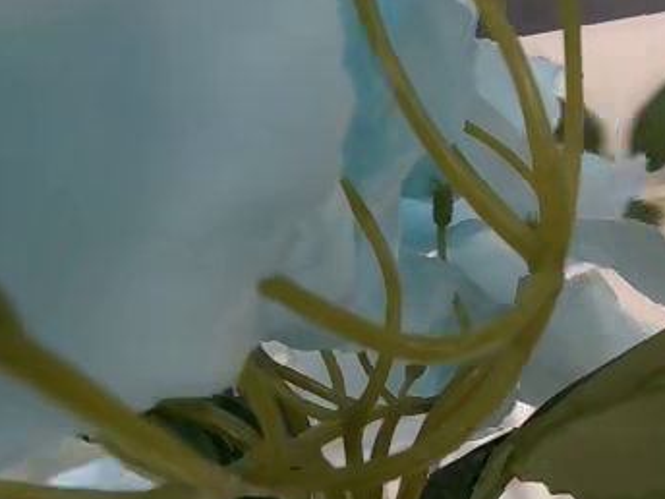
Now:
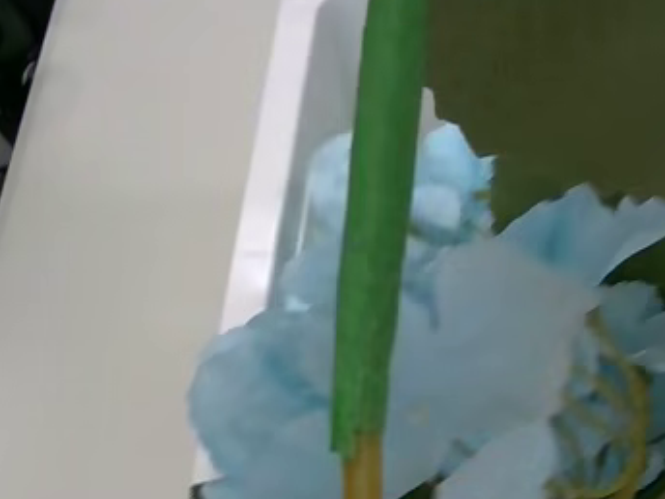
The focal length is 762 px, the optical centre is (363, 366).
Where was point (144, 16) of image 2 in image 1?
out of view
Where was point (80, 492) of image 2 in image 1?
out of view
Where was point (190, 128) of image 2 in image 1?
out of view
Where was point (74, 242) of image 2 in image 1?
out of view
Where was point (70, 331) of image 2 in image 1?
out of view
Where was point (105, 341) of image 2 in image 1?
out of view
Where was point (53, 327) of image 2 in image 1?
out of view
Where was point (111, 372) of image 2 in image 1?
out of view
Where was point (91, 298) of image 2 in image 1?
out of view
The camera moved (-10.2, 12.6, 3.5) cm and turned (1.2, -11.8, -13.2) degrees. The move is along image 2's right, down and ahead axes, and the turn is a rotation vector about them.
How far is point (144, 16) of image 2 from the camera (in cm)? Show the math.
Same point in image 1: out of view, so can't triangulate
Depth ≈ 46.8 cm
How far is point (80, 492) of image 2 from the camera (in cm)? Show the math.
Same point in image 1: out of view, so can't triangulate
Depth ≈ 37.1 cm
